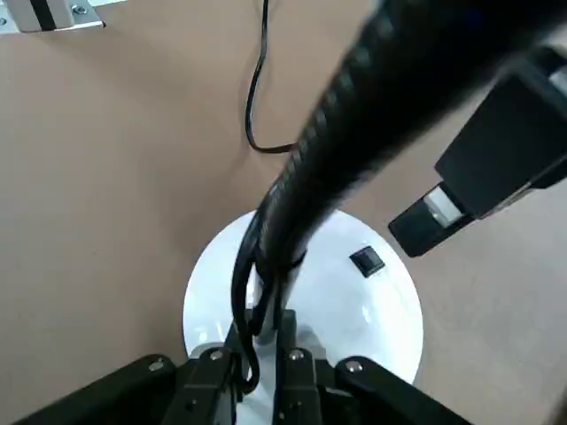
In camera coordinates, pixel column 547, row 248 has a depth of 28.1 centimetres.
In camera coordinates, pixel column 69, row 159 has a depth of 22.8 centimetres.
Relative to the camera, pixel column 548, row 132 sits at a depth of 9.8 centimetres.
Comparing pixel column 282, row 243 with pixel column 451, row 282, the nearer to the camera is pixel column 282, row 243.
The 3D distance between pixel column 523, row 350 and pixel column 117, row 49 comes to 38.6 centimetres.
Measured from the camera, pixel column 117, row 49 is 28.7 centimetres away.
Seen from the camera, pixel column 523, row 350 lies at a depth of 23.1 centimetres.
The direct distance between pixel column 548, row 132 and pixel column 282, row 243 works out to 8.4 centimetres.
